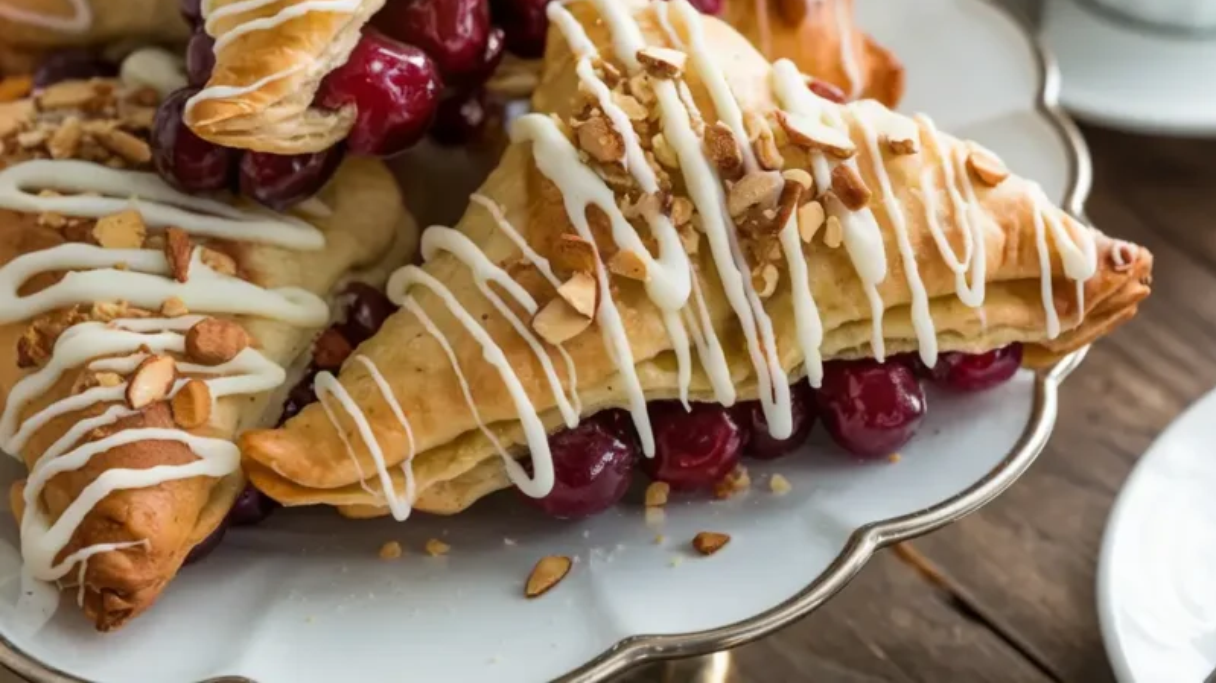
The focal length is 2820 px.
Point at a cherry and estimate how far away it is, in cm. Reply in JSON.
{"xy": [384, 95], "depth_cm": 44.2}
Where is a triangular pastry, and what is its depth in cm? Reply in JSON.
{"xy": [685, 266], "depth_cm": 42.7}
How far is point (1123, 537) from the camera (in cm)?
43.8
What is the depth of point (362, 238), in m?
0.46
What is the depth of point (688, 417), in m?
0.43
